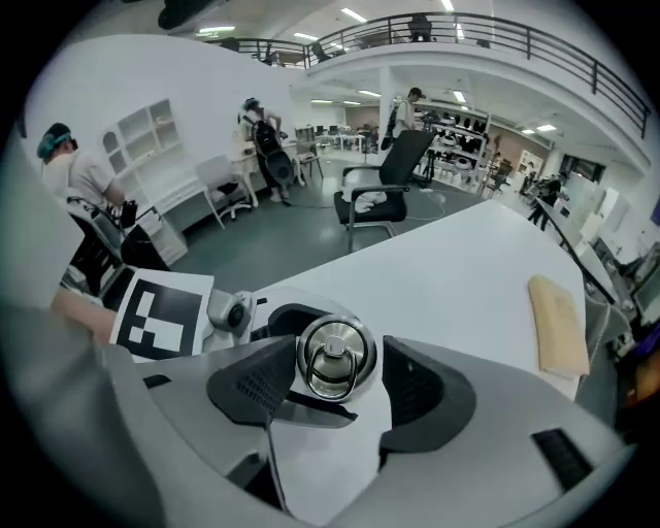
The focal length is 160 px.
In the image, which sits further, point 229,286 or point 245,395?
point 229,286

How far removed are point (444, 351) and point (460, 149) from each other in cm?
439.9

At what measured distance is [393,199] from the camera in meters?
1.149

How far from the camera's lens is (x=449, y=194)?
2666mm

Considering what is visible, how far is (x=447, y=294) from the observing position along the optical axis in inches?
10.38

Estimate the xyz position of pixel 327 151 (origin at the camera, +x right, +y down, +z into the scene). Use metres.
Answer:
(-0.252, -3.243, 3.907)

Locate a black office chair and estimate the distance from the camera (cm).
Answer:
(386,174), 117.6 cm

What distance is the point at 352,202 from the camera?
1016mm

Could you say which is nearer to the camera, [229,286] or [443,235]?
[443,235]

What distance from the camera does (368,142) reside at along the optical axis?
11.798 feet

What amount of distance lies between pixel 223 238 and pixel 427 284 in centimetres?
244.7

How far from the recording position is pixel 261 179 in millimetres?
2500

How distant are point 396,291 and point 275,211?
2424 mm

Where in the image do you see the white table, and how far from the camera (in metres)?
[454,278], 0.287 metres

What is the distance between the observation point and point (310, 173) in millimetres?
3290

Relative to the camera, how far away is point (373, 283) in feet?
0.976

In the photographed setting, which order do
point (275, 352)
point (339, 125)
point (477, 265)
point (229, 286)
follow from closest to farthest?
point (275, 352) → point (477, 265) → point (229, 286) → point (339, 125)

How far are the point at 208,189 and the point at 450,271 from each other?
2.861 meters

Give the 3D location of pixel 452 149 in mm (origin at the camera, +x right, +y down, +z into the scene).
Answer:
(2536, -2505, 2456)

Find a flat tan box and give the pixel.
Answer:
(557,326)
